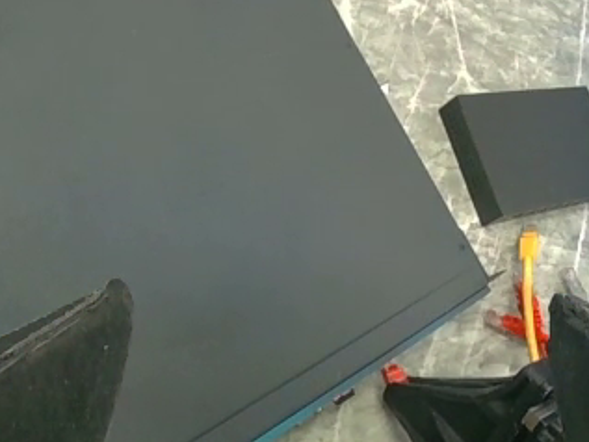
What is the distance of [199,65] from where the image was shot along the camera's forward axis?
428 millimetres

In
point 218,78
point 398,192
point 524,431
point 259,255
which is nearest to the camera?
point 524,431

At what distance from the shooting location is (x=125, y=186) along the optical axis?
383 millimetres

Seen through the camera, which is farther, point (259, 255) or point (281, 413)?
point (259, 255)

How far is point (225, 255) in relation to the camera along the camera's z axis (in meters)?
0.394

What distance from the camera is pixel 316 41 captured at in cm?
47.3

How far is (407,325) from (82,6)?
10.11 inches

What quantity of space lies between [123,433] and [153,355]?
38mm

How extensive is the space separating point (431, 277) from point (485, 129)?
0.504 ft

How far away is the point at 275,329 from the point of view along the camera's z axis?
0.392 meters

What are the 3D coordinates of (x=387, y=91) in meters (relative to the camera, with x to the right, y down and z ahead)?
(0.071, -0.098, 0.547)

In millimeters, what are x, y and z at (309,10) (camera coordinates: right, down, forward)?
(10, -139, 480)

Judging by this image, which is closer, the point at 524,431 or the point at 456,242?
the point at 524,431

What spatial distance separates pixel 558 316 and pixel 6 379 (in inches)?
3.91

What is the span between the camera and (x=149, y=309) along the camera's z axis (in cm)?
36.7

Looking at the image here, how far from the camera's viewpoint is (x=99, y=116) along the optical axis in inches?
15.36

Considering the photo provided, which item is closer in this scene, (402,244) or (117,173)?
(117,173)

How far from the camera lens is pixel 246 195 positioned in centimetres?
41.2

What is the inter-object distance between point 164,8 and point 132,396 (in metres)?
0.221

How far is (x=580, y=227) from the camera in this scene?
593mm

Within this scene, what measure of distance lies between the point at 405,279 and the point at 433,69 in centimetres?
21.3

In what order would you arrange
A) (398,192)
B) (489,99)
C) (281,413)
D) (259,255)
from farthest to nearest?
(489,99), (398,192), (259,255), (281,413)

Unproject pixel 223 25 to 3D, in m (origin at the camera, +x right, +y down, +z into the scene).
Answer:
(-0.042, -0.118, 0.445)
